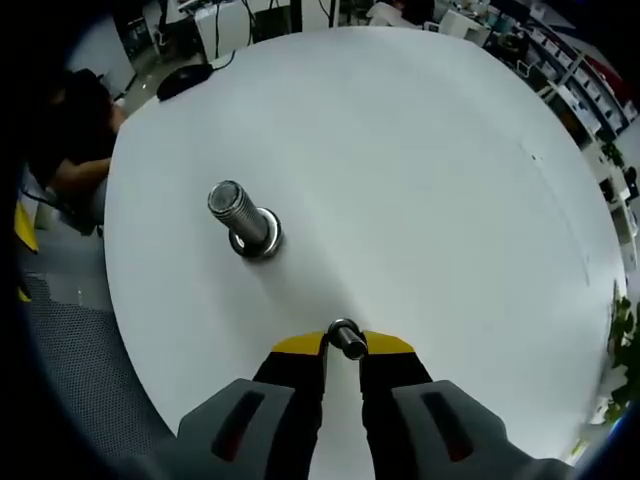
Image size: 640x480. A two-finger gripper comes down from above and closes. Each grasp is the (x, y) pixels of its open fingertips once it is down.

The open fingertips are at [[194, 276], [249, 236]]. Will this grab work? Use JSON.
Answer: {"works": false, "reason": "finger_hits_object"}

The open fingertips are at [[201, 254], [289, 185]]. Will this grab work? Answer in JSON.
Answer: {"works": true}

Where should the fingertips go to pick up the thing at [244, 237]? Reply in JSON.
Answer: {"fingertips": [[215, 259], [272, 185]]}

